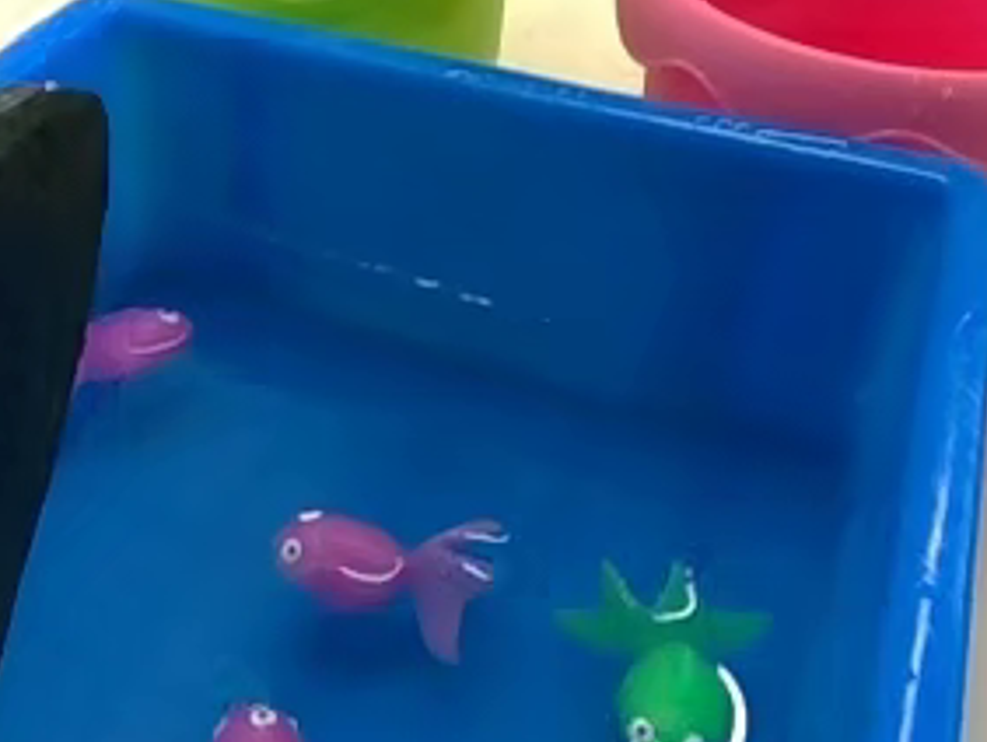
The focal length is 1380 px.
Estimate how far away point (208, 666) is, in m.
0.224
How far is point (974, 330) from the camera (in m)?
0.210
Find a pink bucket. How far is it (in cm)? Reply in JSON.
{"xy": [894, 15], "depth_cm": 34.8}
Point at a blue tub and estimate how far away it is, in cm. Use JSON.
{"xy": [638, 330], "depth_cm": 27.5}
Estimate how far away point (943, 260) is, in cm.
22.8
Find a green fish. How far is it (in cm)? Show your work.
Pixel: (677, 712)
Opposite edges: (628, 678), (729, 734)
Size in the image = sqrt((729 - 628)^2 + (734 - 678)^2) = 115 px
True size: about 1.7 cm
Depth = focal length * true size / size in the image = 1380 * 1.7 / 115 = 20.4 cm
